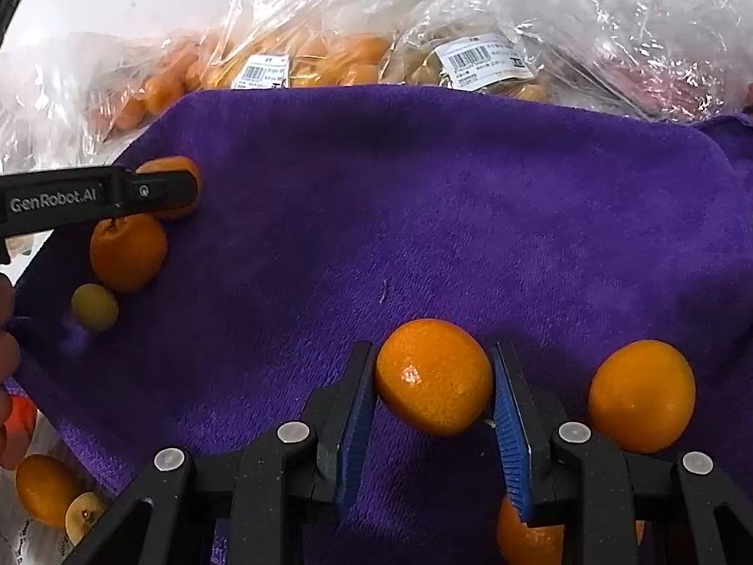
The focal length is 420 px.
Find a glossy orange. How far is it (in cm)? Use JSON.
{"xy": [433, 374], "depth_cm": 10.2}
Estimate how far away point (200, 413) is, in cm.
13.0
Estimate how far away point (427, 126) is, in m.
0.206
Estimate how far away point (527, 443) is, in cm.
7.4
